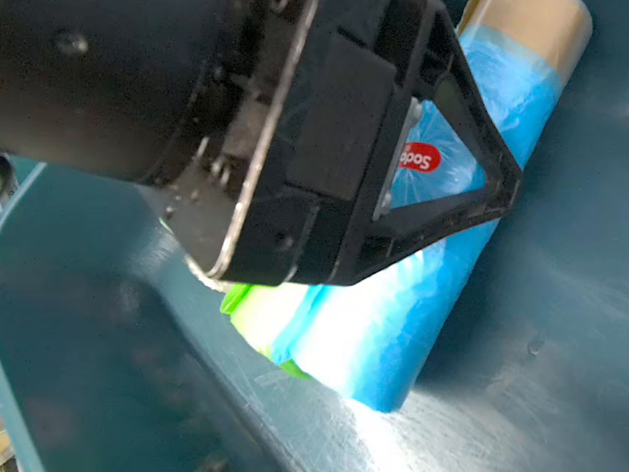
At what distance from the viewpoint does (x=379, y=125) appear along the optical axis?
0.313ft

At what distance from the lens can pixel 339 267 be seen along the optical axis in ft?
0.34

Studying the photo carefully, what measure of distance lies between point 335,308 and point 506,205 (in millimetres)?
69

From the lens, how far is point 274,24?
0.09 m

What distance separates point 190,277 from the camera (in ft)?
1.01

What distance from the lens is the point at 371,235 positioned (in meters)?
0.12

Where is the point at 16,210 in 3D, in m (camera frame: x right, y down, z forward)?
(-0.138, -0.012, 0.290)

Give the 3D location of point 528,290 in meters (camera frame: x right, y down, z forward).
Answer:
(0.087, 0.021, 0.185)

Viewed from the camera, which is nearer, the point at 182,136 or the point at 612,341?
the point at 182,136

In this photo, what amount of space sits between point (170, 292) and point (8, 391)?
0.10 m

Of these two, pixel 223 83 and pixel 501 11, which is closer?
pixel 223 83

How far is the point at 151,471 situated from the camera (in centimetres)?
21.3

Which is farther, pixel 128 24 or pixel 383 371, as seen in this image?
pixel 383 371

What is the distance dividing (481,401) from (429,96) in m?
0.12

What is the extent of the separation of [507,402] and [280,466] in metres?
0.10

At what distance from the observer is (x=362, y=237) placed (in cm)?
10.4

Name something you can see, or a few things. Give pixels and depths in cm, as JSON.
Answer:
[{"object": "blue roll", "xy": [400, 316], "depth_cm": 16.8}]

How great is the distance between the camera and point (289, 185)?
93mm
